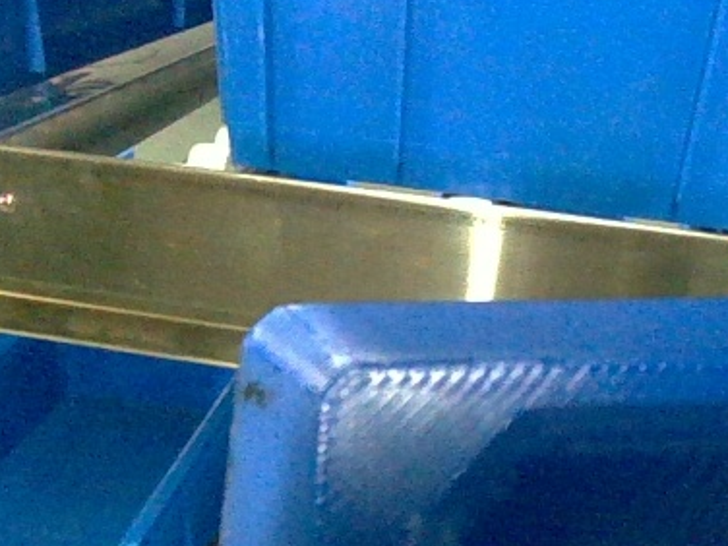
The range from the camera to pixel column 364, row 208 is 32 cm.
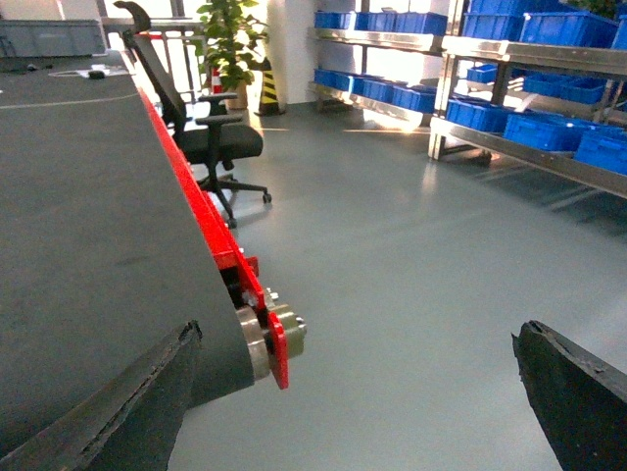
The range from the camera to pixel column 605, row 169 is 207 cm.
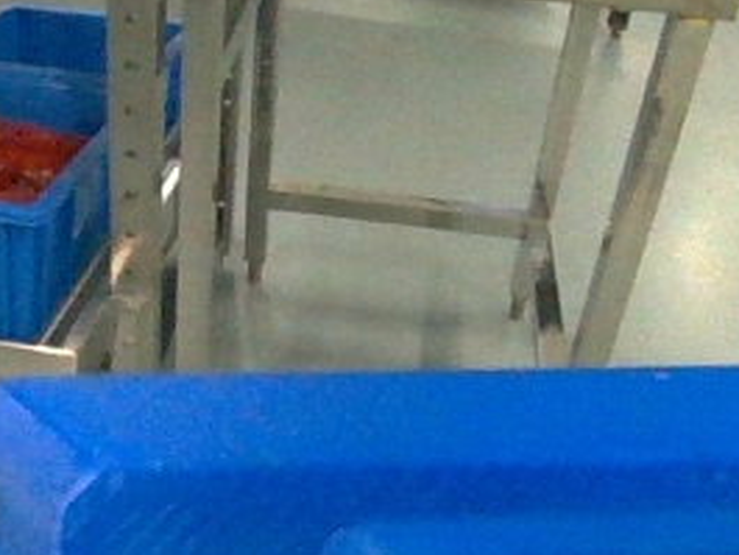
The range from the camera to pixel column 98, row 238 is 137 cm.
